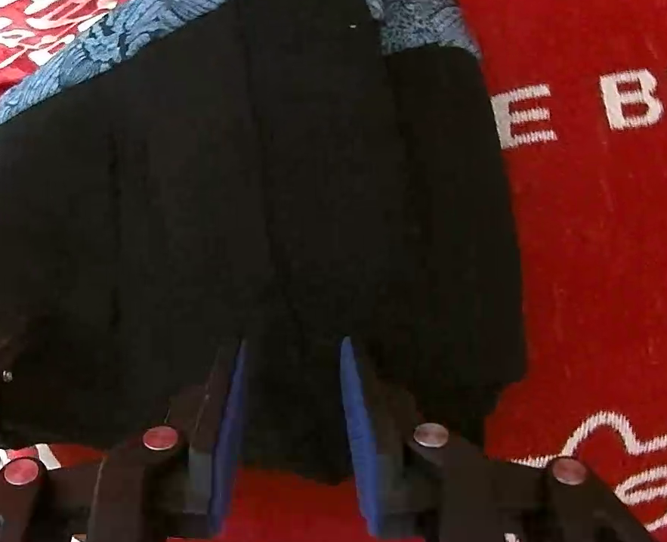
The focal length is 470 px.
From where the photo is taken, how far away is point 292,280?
13.0 centimetres

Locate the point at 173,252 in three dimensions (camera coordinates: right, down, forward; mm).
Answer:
(-54, -6, 150)

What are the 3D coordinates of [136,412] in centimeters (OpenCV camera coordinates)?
(-7.3, 5.5, 15.9)

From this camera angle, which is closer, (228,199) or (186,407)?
(186,407)

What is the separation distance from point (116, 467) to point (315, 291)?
0.074 m

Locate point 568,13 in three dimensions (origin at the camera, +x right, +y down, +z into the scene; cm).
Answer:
(10.9, -11.2, 16.7)

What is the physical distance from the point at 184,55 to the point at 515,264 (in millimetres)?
135

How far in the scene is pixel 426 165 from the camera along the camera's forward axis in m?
0.134

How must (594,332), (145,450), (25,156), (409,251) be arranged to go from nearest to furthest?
(145,450), (409,251), (594,332), (25,156)

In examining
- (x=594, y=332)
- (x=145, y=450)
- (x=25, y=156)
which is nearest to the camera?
(x=145, y=450)

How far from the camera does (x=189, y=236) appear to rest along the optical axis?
0.481 ft

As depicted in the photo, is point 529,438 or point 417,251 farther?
point 529,438

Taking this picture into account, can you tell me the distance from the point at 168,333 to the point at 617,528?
0.141m

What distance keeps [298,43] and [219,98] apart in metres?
0.032

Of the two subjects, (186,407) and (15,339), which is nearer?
(186,407)

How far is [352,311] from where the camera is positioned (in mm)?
126

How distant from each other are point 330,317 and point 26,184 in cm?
17.0

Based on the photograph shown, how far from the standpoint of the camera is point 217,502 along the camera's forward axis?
7.0cm

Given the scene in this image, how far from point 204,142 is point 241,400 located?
0.087m

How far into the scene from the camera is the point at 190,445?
76mm

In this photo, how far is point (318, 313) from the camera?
0.420 ft

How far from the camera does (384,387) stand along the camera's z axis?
0.097m

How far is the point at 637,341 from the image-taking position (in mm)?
142
